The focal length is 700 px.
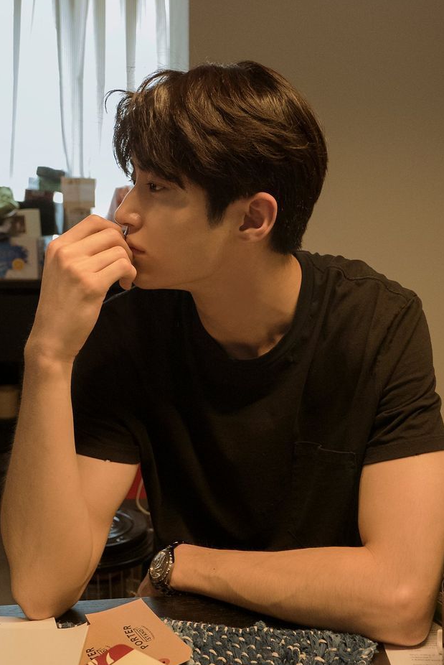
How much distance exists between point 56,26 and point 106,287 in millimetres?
2347

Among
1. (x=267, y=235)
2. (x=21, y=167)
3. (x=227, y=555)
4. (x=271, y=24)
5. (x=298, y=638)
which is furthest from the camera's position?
(x=21, y=167)

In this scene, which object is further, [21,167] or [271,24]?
[21,167]

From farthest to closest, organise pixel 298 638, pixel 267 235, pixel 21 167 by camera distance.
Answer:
pixel 21 167, pixel 267 235, pixel 298 638

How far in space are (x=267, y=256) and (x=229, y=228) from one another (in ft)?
0.38

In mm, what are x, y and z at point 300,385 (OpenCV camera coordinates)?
(138, 93, 1225)

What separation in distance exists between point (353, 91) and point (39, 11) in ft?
4.86

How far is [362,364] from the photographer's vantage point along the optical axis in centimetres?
120

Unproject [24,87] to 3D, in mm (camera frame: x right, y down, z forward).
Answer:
(-859, -1064, 3016)

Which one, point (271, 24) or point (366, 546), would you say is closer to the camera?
point (366, 546)

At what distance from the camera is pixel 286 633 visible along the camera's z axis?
0.88 m

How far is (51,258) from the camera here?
1080 millimetres

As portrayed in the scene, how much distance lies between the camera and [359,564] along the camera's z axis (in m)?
0.97

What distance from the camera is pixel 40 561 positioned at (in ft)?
3.26

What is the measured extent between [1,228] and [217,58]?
42.5 inches

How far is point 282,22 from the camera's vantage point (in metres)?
2.30

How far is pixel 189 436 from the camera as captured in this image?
1.27m

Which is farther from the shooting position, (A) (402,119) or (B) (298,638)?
(A) (402,119)

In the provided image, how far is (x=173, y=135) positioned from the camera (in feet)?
3.58

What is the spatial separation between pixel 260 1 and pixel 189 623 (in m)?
2.02

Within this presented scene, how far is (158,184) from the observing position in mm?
1105

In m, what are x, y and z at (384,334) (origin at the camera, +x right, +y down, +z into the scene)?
(0.28, 0.00, 1.21)

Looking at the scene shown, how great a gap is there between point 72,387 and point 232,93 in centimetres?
57
